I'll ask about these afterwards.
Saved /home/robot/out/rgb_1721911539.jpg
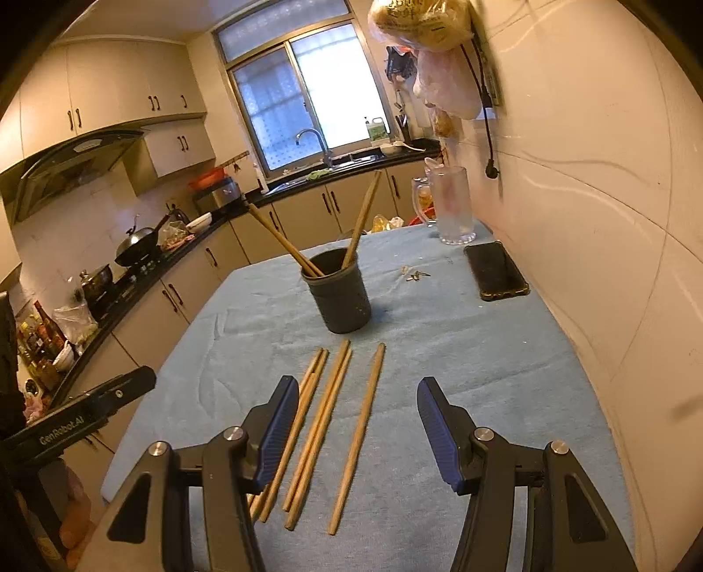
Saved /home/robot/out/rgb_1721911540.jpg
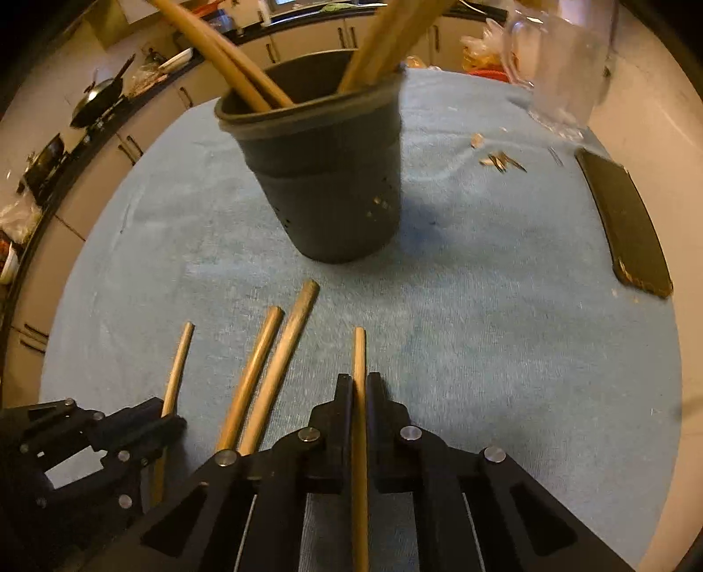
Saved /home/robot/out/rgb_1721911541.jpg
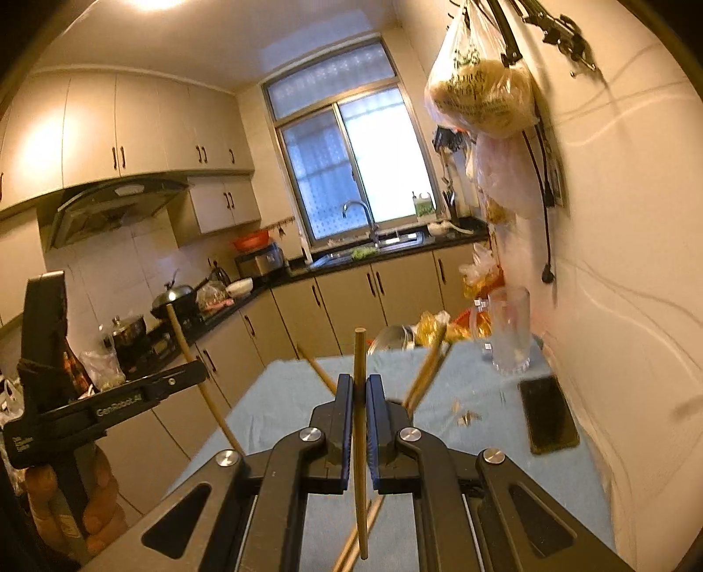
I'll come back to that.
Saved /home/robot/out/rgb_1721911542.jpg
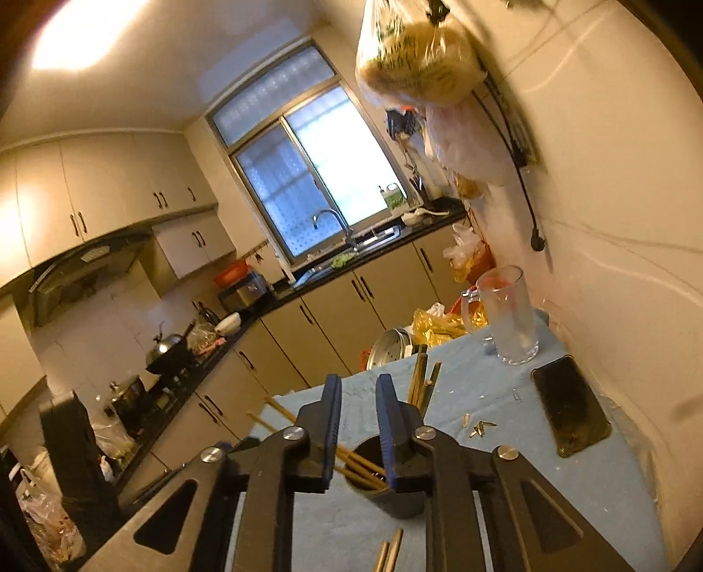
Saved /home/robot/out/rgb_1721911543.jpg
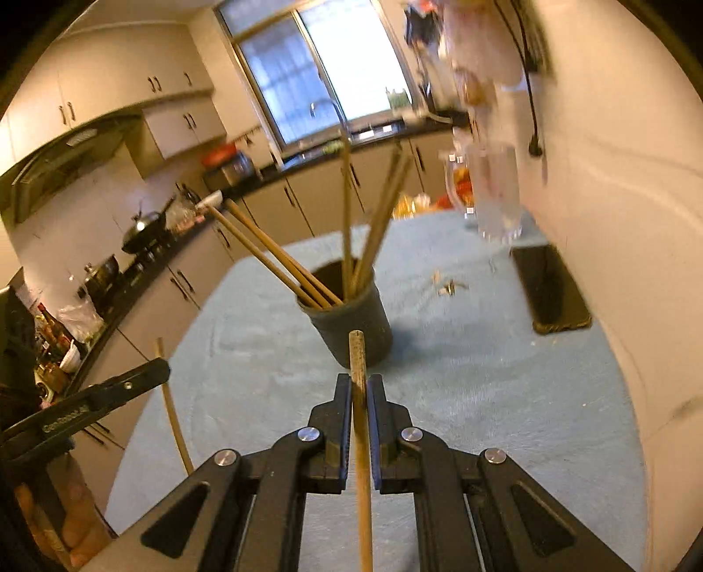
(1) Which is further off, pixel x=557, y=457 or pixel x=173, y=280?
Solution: pixel x=173, y=280
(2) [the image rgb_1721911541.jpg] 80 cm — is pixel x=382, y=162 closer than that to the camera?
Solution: no
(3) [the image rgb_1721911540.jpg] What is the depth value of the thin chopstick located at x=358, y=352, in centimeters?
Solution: 12.9 cm
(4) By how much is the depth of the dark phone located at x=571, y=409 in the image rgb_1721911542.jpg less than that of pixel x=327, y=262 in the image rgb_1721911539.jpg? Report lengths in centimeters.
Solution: 14.2 cm
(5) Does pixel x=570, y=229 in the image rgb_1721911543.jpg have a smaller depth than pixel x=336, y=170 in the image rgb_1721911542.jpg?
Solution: yes
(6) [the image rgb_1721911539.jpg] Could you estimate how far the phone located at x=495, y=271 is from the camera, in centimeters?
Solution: 39.1 cm
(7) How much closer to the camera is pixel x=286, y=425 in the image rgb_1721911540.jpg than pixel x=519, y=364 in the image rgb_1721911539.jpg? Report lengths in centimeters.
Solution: 13.8 cm
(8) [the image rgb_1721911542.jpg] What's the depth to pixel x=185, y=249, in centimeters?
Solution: 157.0 cm
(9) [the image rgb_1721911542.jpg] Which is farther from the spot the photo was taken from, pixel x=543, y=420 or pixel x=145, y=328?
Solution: pixel x=145, y=328
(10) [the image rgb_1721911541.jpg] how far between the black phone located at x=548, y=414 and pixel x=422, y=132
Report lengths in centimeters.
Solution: 197.5 cm
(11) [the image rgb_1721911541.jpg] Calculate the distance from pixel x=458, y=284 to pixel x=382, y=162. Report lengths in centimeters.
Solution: 114.4 cm
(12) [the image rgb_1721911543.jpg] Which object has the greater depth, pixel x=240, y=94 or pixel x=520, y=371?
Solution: pixel x=240, y=94
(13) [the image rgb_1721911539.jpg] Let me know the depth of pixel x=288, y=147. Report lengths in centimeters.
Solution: 189.1 cm
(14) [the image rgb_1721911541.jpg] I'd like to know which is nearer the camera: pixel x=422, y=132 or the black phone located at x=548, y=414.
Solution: the black phone located at x=548, y=414
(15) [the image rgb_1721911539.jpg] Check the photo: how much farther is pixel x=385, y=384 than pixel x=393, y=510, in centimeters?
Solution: 11.6 cm
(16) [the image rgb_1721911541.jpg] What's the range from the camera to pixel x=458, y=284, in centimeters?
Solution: 144.9 cm
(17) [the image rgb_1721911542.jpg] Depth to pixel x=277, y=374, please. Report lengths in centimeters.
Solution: 166.8 cm
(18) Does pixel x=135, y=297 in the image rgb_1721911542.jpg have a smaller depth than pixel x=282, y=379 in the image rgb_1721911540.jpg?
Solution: no
